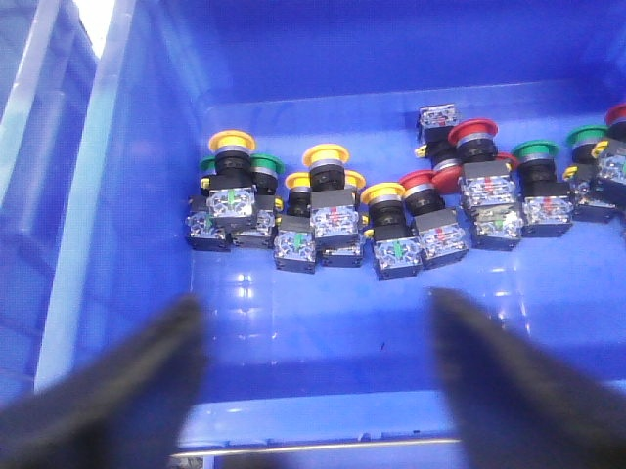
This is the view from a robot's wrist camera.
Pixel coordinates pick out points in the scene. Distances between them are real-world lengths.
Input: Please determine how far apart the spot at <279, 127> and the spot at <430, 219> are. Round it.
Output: Between the spot at <279, 127> and the spot at <430, 219>, the distance is 18 cm.
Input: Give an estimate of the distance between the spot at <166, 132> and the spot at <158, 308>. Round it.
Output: The real-world distance between the spot at <166, 132> and the spot at <158, 308> is approximately 14 cm.
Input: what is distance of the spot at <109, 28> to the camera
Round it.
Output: The spot at <109, 28> lies at roughly 32 cm from the camera.
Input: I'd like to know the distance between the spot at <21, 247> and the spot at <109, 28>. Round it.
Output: From the spot at <21, 247> to the spot at <109, 28> it is 15 cm.
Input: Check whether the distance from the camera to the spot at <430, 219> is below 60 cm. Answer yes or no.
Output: Yes.
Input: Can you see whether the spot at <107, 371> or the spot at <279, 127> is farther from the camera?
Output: Of the spot at <107, 371> and the spot at <279, 127>, the one with the larger depth is the spot at <279, 127>.
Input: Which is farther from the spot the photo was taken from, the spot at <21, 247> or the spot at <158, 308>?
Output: Given the spot at <21, 247> and the spot at <158, 308>, the farther one from the lens is the spot at <158, 308>.
